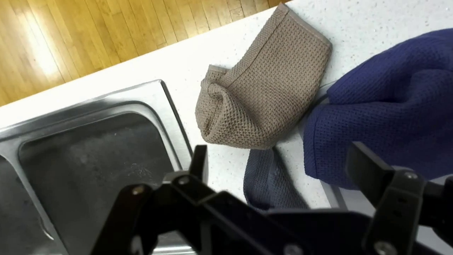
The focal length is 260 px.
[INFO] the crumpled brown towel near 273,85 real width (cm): 11.8
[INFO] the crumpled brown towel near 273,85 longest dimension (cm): 19.5
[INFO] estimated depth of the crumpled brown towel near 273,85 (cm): 34.7
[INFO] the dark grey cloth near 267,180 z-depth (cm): 39.9
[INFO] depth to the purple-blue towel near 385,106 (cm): 27.1
